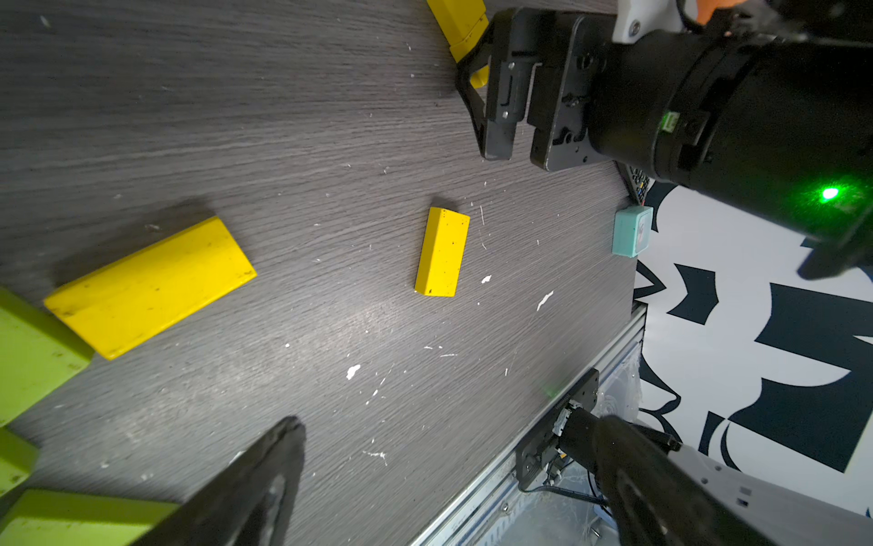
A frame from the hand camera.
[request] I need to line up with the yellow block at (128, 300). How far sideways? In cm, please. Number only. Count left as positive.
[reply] 12.7
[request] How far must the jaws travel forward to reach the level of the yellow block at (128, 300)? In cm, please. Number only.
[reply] 4.0
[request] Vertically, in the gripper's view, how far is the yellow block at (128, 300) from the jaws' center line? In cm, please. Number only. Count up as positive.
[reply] 2.0
